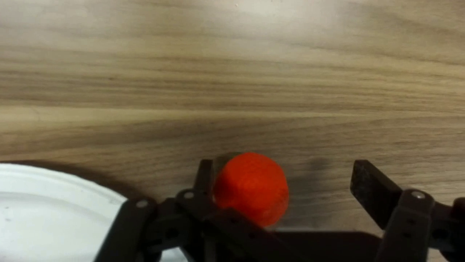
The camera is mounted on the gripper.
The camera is 0.17 m above the table.
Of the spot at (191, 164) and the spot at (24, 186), the spot at (191, 164) is lower.
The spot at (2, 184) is 0.02 m above the table.
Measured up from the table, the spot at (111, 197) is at 0.02 m.
